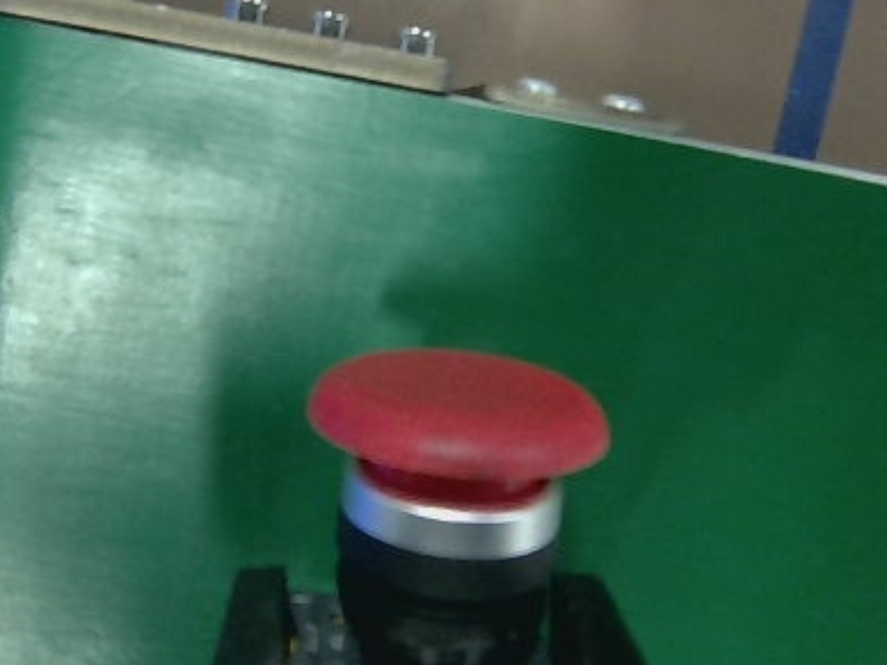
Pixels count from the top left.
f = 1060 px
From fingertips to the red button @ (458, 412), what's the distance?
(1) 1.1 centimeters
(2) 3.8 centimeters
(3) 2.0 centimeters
(2)
